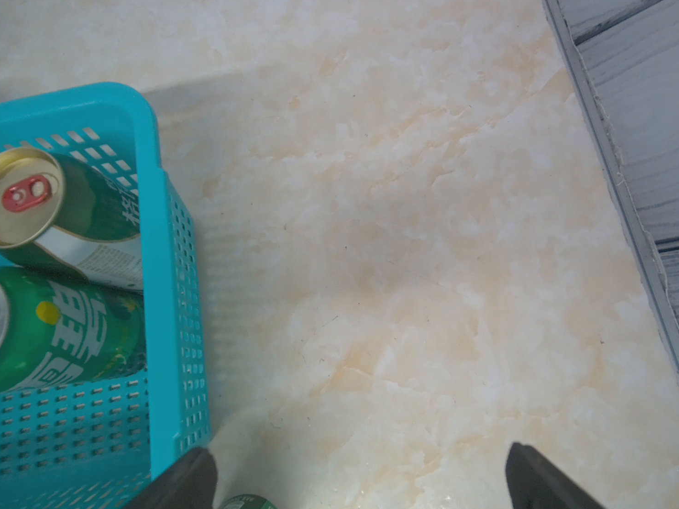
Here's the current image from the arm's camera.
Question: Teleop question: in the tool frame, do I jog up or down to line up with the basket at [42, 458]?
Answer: Down.

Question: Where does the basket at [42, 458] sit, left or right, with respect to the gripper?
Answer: Left.

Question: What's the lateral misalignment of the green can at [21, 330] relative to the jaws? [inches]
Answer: Left 6.7 inches.

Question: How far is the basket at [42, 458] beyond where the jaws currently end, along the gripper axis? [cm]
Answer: 9.5 centimetres.

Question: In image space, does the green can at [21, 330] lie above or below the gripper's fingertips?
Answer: Above.

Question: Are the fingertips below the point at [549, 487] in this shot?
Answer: No.

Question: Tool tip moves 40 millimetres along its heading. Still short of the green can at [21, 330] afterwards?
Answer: Yes.

